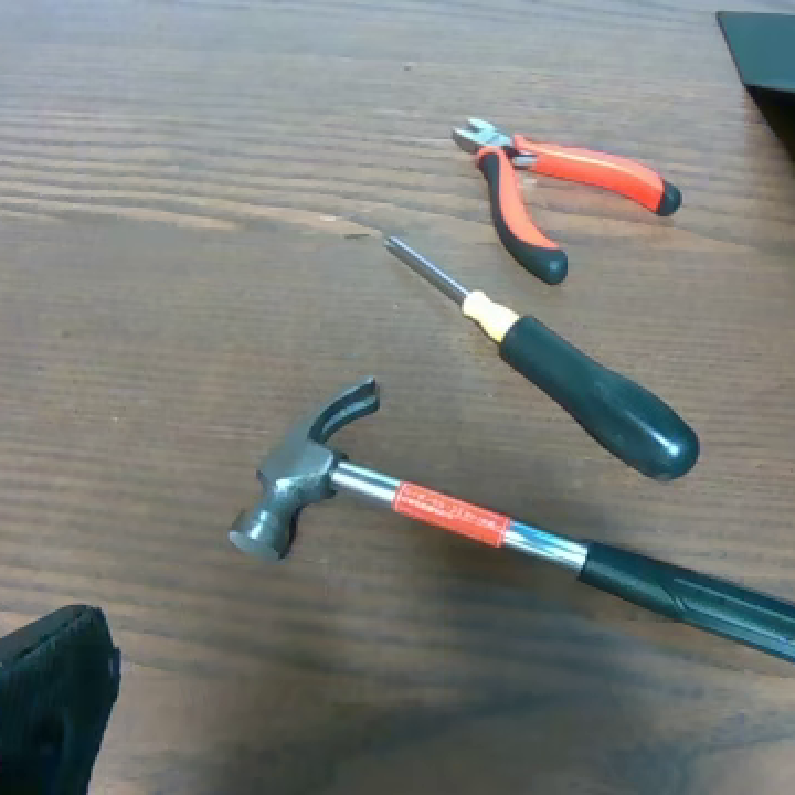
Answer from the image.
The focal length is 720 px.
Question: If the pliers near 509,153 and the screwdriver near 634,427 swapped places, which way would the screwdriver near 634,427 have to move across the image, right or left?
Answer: left

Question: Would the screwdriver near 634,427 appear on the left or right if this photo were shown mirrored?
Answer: left

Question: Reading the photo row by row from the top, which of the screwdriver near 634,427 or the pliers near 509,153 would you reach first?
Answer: the pliers

